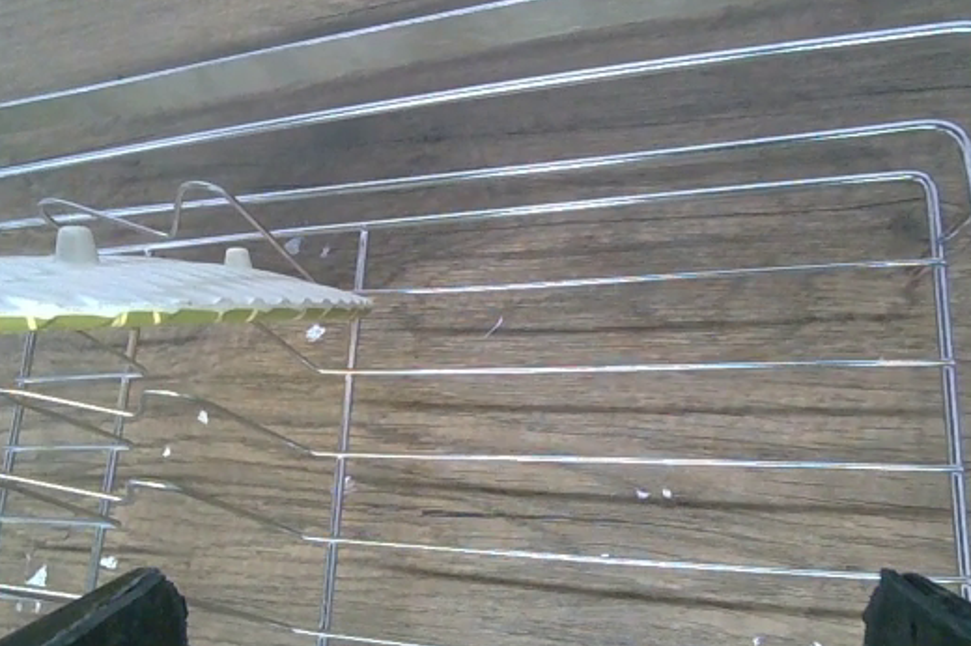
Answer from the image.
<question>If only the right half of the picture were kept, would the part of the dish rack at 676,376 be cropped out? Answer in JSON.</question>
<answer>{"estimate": "no"}</answer>
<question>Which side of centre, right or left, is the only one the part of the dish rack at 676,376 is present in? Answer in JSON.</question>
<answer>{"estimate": "right"}</answer>
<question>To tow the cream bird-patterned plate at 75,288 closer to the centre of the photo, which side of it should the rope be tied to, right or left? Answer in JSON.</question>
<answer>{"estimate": "right"}</answer>
